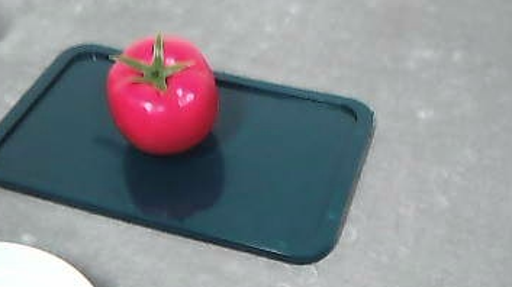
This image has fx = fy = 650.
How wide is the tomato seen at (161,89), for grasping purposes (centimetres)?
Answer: I'd estimate 7.3 cm.
